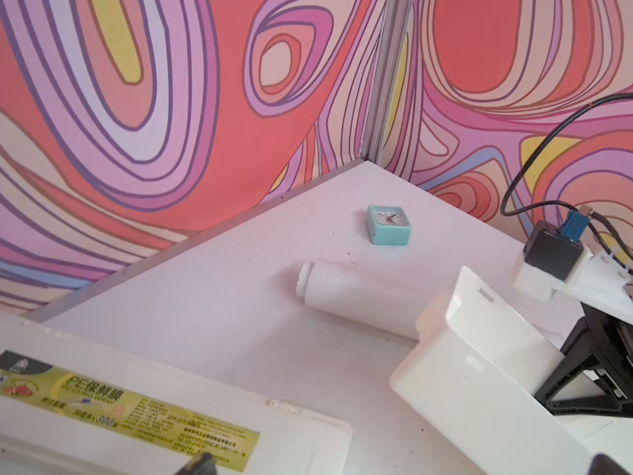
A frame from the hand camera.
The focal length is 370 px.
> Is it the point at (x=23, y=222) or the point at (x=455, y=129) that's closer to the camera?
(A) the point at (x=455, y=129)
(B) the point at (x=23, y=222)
B
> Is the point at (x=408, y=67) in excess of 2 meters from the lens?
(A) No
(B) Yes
A
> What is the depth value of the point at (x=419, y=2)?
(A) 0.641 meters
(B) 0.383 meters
A
